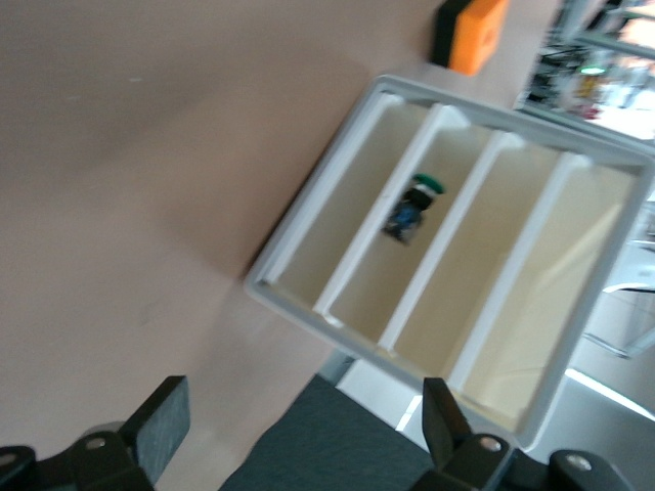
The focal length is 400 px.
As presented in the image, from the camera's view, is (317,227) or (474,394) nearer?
(474,394)

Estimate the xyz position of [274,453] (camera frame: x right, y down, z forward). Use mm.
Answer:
(-103, 374, 723)

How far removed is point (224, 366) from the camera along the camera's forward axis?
47.3 cm

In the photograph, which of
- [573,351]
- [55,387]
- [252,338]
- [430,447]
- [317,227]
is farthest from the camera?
[252,338]

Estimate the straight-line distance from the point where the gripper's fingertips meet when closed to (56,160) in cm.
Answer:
17.8

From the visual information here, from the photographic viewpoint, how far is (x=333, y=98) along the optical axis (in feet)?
1.313

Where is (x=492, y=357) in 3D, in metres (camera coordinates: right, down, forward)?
(0.142, 0.095, 0.347)

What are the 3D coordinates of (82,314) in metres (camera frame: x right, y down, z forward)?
(-0.168, 0.044, 0.267)

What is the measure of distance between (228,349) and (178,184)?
9.52 inches

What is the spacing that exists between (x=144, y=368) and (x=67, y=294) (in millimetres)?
126

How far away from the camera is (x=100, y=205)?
9.48 inches

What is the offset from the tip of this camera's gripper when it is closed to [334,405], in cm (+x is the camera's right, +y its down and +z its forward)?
(1.7, 24.4, 61.3)

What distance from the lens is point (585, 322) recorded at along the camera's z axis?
0.321m

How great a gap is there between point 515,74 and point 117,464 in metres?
1.232

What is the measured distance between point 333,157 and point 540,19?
93.9cm

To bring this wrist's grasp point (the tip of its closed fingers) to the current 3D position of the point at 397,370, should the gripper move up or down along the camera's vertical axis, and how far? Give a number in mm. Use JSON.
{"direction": "down", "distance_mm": 41}

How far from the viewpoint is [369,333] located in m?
0.376

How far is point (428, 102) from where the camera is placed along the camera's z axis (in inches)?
16.75

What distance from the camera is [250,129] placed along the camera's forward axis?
32.0cm

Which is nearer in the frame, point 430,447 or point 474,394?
point 430,447

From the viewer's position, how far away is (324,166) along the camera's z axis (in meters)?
0.424

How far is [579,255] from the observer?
37.1cm

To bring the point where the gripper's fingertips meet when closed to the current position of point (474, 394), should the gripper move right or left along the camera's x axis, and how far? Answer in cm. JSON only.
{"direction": "right", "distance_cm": 13.2}

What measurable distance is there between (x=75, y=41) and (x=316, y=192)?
0.844 feet

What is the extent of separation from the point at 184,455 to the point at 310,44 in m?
0.491

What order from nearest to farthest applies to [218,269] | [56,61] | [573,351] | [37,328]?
[56,61]
[37,328]
[573,351]
[218,269]

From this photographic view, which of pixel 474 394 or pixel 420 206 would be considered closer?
pixel 474 394
